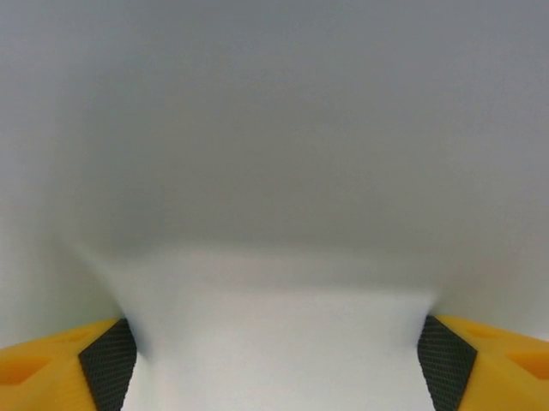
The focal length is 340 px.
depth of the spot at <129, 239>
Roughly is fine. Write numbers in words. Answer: seventy-four millimetres
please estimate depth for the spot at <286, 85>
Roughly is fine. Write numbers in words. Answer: fifty-eight millimetres
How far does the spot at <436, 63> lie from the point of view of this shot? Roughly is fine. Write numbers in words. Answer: fifty-six millimetres
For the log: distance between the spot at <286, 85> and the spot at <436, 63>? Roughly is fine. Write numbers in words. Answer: twenty-five millimetres
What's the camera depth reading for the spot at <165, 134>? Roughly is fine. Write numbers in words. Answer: sixty-two millimetres
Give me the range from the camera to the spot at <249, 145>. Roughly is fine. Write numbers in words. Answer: sixty-three millimetres
